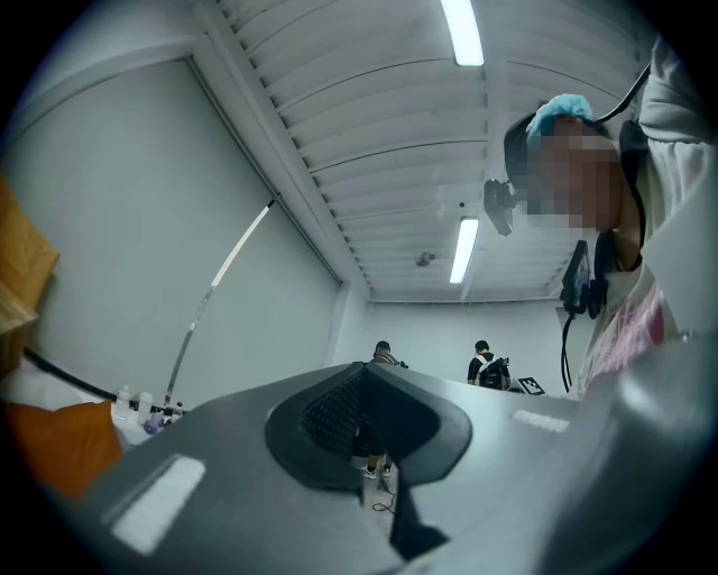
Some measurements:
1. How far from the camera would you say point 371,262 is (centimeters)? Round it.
Roughly 289 cm.
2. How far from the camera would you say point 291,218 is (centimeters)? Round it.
Roughly 183 cm.
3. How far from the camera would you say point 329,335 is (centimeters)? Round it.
Roughly 255 cm.
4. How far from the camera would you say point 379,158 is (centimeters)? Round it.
Roughly 146 cm.
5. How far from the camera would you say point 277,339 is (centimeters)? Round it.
Roughly 161 cm.
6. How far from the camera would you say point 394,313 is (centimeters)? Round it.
Roughly 353 cm.
